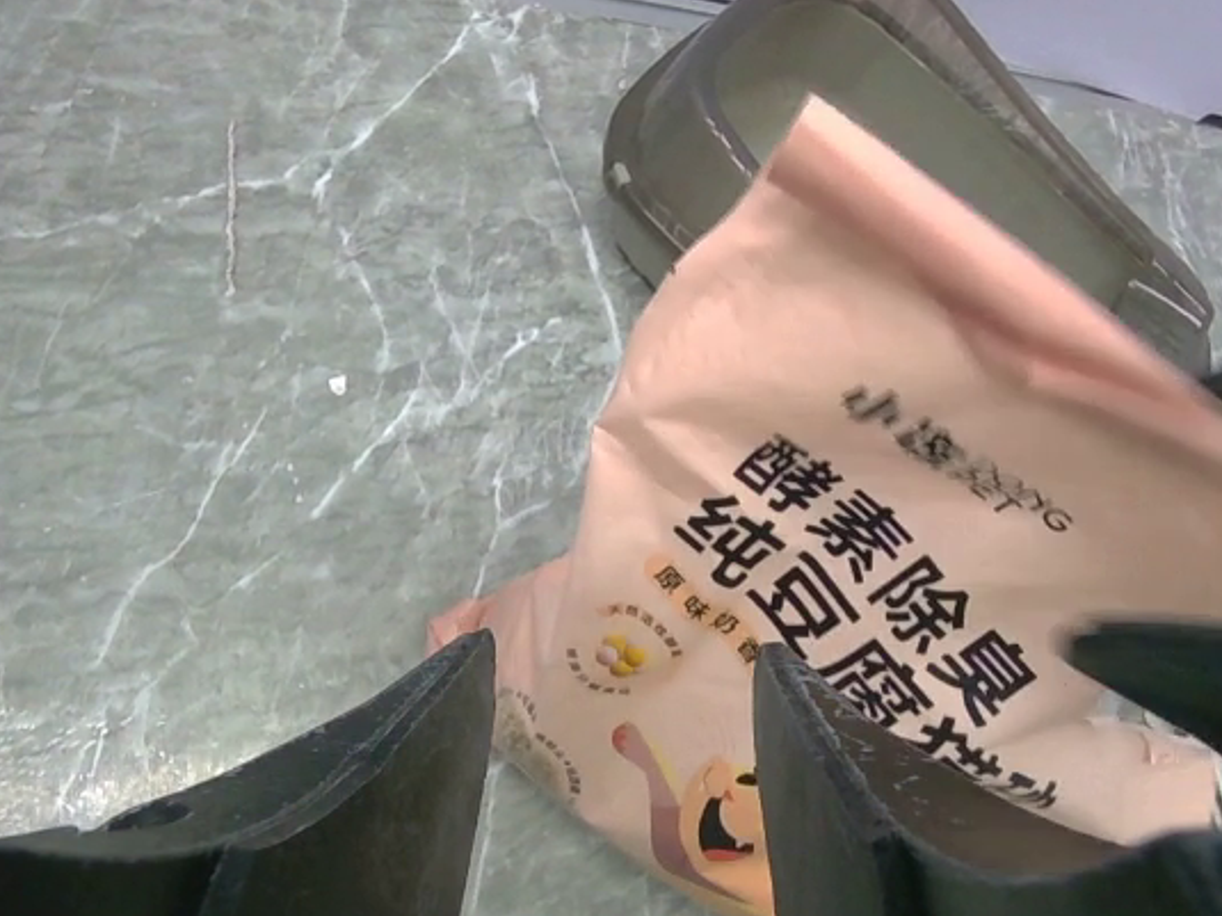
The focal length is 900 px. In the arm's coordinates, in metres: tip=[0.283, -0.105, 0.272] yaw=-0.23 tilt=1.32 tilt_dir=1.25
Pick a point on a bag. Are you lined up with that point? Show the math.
Bag: pixel (887, 458)
Going straight down, the gripper lands at: (433, 826)
Offset right in the picture: about 0.078 m
Offset up in the picture: about 0.071 m
Picture right, in the arm's axes = (cos(yaw), sin(yaw)) = (cos(-0.23), sin(-0.23)) = (0.974, -0.228)
Picture up, in the arm's axes = (-sin(yaw), cos(yaw)) = (0.228, 0.974)
Move = offset right * picture right + offset up * picture up = 0.078 * (0.974, -0.228) + 0.071 * (0.228, 0.974) = (0.092, 0.051) m
New position = tip + move = (0.283, -0.105) + (0.092, 0.051) = (0.375, -0.054) m
Distance to move = sqrt(0.092^2 + 0.051^2) = 0.105 m
Lined up (within 0.02 m)? 0.105 >= 0.02, so no
